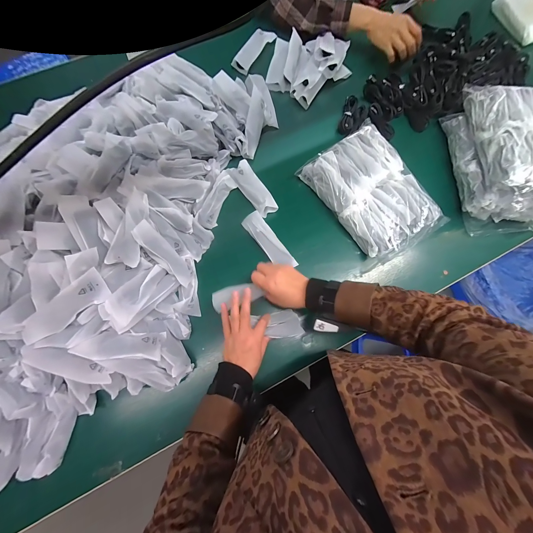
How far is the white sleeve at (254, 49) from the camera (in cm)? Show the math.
Edges: (270, 31), (237, 71)
True span: about 14.3 cm
Span in the image = sqrt((270 - 237)^2 + (71 - 31)^2) = 52 px
Focal length: about 240 px
Distance = focal length * true span / span in the image = 240 * 14.3 / 52 = 66.0 cm
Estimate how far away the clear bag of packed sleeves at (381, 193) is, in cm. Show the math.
Edges: (333, 145), (410, 247)
True span: about 29.8 cm
Span in the image = sqrt((410 - 333)^2 + (247 - 145)^2) = 128 px
Distance = focal length * true span / span in the image = 240 * 29.8 / 128 = 55.9 cm
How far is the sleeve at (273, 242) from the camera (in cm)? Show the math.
Edges: (252, 212), (294, 267)
True span: about 15.8 cm
Span in the image = sqrt((294 - 252)^2 + (267 - 212)^2) = 69 px
Distance = focal length * true span / span in the image = 240 * 15.8 / 69 = 55.0 cm
